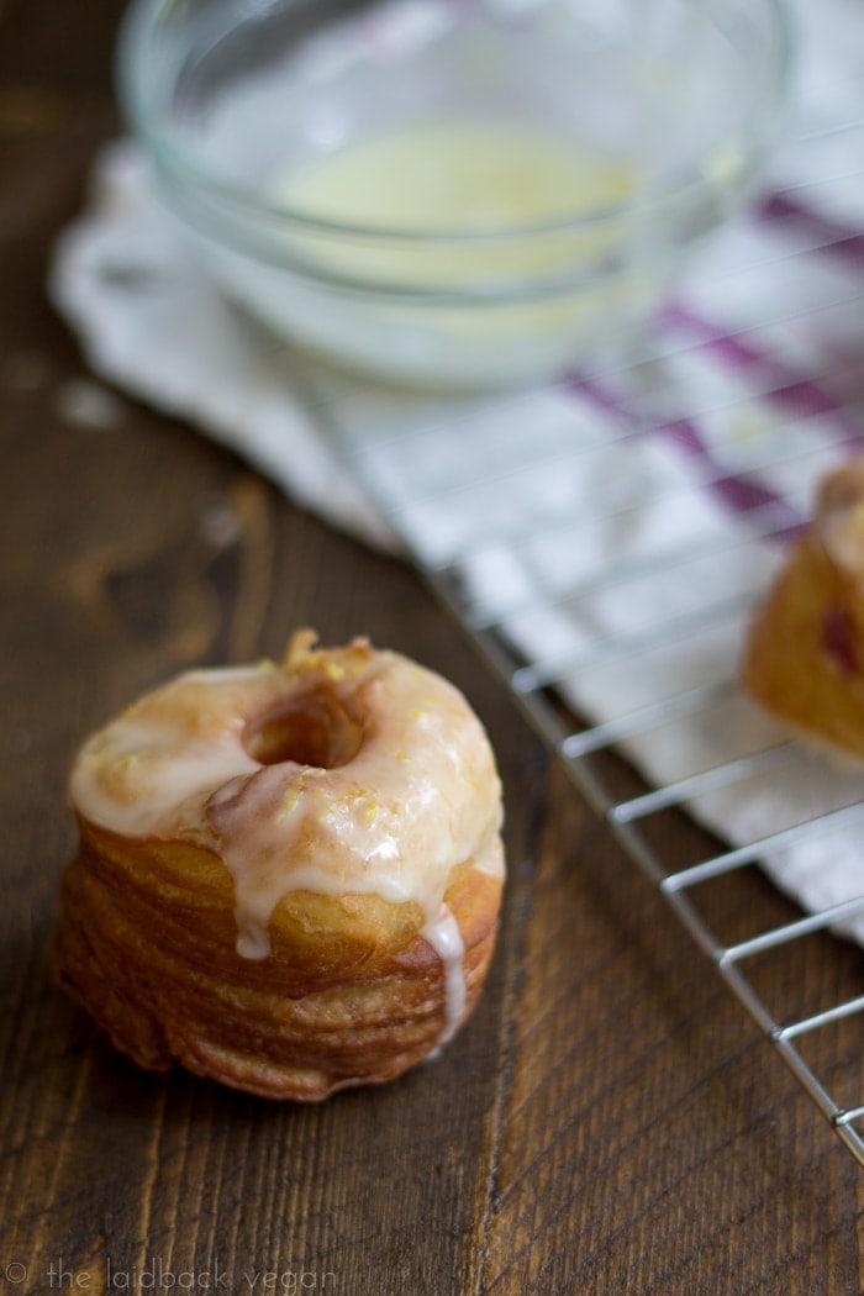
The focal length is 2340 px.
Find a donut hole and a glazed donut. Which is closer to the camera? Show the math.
Donut hole: pixel (305, 733), depth ≈ 42.1 cm
Glazed donut: pixel (285, 873), depth ≈ 38.3 cm
Depths: 38.3 < 42.1
Closer: glazed donut
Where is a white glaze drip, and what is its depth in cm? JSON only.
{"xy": [451, 965], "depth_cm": 39.8}
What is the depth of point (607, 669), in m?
0.49
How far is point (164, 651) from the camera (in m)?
0.52
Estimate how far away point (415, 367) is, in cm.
55.6
